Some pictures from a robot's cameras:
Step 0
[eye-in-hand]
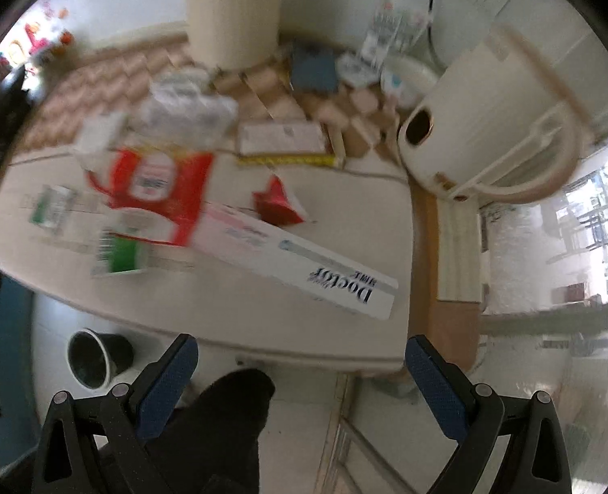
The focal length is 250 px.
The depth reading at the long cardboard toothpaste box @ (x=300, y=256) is 26.0 centimetres.
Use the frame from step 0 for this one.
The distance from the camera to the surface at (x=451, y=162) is 25.7 centimetres.
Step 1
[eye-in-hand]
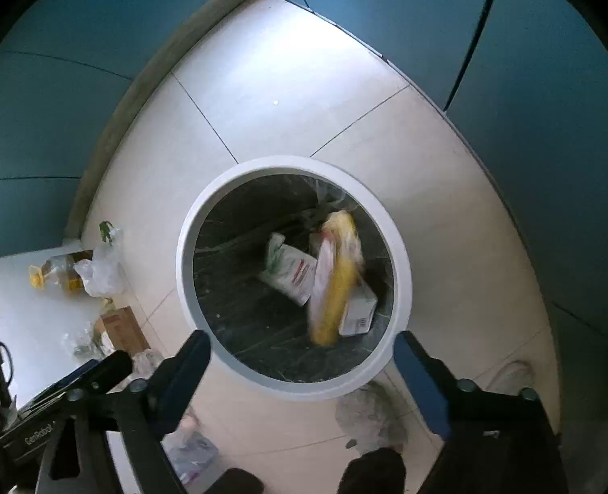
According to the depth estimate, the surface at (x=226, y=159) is 47.2 centimetres from the camera.
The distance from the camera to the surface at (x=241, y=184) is 22.7 centimetres.
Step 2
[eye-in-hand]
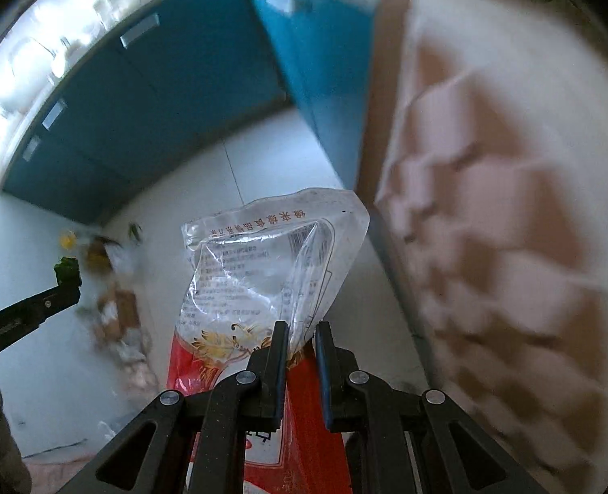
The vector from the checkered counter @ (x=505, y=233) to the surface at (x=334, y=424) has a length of 14.6 centimetres.
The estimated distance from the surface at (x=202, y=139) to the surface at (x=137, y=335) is 89.3 centimetres.
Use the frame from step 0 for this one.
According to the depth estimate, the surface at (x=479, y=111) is 18.5 centimetres from the camera.
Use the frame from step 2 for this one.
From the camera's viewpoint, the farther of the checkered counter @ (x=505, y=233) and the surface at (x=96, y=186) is the surface at (x=96, y=186).
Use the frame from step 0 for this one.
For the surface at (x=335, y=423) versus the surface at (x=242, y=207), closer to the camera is the surface at (x=242, y=207).
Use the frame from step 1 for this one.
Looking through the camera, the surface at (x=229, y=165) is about 47.0 centimetres away.
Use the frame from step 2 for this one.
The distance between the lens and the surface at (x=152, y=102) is 66.2 centimetres.
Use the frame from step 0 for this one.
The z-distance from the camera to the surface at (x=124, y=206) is 26.9 centimetres.
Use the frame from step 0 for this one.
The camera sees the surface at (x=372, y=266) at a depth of 29.1 centimetres.
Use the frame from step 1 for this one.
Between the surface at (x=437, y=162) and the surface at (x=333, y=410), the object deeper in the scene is the surface at (x=333, y=410).
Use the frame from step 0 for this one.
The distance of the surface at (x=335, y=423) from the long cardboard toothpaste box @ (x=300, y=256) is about 105.3 centimetres.
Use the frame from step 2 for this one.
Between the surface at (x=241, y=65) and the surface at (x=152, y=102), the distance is 34.0 centimetres.
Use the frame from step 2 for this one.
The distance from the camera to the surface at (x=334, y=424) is 6.5 centimetres.
